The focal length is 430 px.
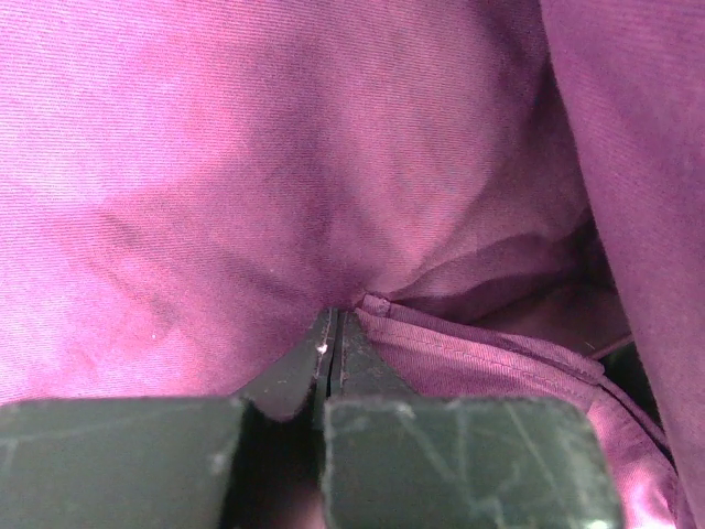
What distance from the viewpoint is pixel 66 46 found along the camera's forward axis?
9.2 centimetres

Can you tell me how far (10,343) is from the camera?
0.115 metres

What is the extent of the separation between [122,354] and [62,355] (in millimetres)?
15

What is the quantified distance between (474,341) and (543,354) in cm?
2.6

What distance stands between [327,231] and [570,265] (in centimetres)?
9.6

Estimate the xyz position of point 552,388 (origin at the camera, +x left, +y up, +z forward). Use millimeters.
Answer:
(-70, -42, 152)

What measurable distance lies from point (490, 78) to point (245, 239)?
8.6 cm

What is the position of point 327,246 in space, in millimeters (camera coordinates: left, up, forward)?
(9, 7, 133)

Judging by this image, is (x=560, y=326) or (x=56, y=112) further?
(x=560, y=326)

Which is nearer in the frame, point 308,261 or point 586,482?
point 586,482

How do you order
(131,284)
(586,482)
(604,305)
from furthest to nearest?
(604,305) > (131,284) > (586,482)

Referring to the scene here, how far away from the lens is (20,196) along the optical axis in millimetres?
102

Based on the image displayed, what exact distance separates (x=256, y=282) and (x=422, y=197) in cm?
5.7

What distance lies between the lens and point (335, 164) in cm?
12.3

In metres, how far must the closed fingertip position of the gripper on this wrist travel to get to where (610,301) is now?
0.106

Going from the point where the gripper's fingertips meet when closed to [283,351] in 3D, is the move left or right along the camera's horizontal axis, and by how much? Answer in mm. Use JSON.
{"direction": "left", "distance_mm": 19}

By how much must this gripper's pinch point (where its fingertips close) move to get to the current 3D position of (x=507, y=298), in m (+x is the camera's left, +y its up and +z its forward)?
(-0.062, 0.006, 0.009)

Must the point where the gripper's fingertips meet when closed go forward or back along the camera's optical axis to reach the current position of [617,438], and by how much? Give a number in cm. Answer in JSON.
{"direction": "forward", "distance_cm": 2.0}

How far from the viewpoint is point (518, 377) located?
149mm

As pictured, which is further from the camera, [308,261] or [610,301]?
[610,301]

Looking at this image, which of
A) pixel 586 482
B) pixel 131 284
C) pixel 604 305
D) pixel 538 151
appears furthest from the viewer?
pixel 604 305

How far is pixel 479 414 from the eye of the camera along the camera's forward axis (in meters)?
0.033

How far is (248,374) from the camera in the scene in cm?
14.6

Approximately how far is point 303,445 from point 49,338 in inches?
3.93

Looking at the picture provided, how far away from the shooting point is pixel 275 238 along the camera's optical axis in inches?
4.96

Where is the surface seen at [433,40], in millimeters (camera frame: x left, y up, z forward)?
(-21, 63, 116)

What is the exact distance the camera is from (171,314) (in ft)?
0.421
